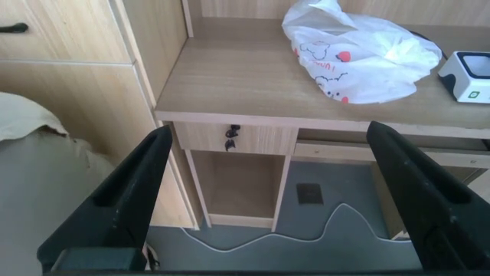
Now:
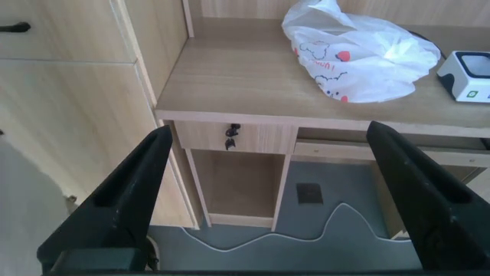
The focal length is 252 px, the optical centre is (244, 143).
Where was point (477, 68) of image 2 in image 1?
[478, 69]
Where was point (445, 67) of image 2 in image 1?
[446, 68]
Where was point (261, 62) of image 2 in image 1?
[261, 62]
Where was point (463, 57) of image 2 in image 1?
[465, 58]
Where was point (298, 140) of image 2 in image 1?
[298, 141]
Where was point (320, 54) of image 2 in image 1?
[320, 54]
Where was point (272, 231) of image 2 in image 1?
[273, 231]
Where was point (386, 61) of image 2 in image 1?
[387, 62]
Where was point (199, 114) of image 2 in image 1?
[198, 115]
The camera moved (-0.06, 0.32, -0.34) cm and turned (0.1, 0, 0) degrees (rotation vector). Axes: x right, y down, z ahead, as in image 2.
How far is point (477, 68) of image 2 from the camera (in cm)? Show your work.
Same point in image 1: (478, 69)
Lens distortion: small
With the camera's turn undone = (478, 69) rotated by (-0.1, 0, 0) degrees = (478, 69)
Parallax in x = 478 − 477 = 1 px, too small to triangulate
Depth ≈ 52.6 cm
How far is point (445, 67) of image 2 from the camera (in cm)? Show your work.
Same point in image 1: (446, 68)
Lens distortion: small
With the camera's turn undone = (446, 68) rotated by (-0.1, 0, 0) degrees = (446, 68)
Parallax in x = 446 − 445 = 1 px, too small to triangulate
Depth ≈ 56.4 cm
